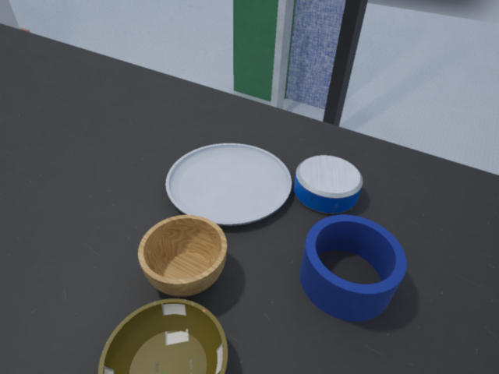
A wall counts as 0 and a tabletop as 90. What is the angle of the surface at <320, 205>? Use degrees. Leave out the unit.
0
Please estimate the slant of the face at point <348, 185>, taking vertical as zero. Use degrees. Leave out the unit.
89
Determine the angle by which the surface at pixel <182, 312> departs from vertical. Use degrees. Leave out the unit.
29
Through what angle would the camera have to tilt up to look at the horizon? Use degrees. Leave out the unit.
41
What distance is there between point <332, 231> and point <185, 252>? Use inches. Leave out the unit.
6
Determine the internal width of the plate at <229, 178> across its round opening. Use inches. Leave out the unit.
6
